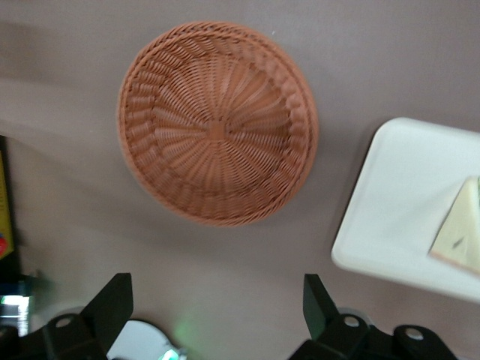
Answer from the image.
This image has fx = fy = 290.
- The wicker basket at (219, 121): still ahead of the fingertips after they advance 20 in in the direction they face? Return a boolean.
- False
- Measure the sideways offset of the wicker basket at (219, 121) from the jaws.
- Just about 21 mm left.
